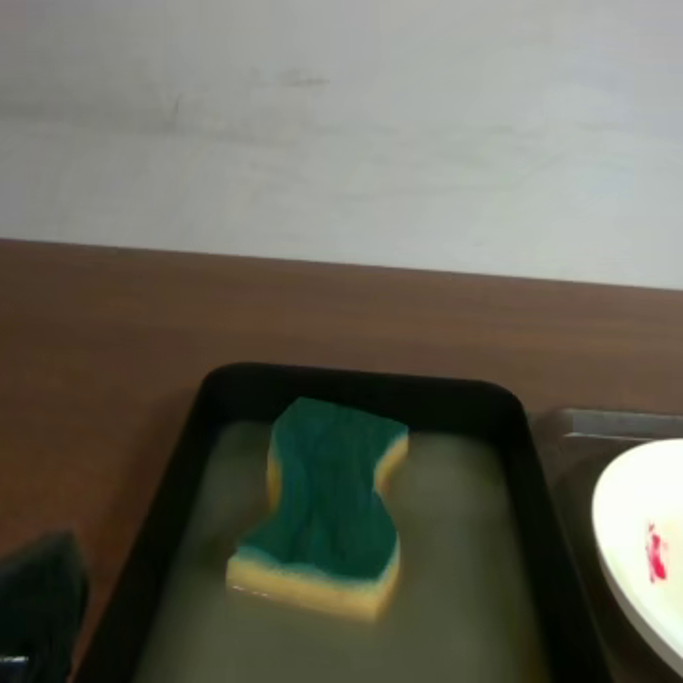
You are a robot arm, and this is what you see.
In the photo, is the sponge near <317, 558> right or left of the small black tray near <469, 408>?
Left.

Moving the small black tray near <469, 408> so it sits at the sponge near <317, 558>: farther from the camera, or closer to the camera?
Closer.

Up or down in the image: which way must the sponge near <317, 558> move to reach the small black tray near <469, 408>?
Up.

